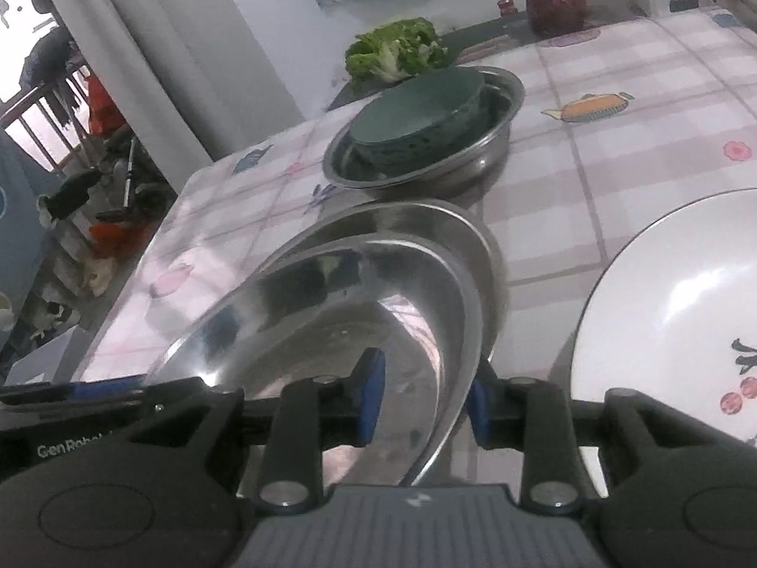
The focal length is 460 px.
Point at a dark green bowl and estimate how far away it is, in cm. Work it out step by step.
Position in the image: (420, 119)
Edges: (356, 147), (483, 95)
Size in pixels = sqrt((483 - 356)**2 + (147 - 95)**2) = 137 px
Real size ~ 10.1 cm
Depth = focal length * real size / size in pixels = 460 * 10.1 / 137 = 33.9 cm
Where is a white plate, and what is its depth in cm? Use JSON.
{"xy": [747, 291], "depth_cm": 18.4}
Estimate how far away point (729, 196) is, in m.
0.193
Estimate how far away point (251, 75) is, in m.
1.687
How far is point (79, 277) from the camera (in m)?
1.978
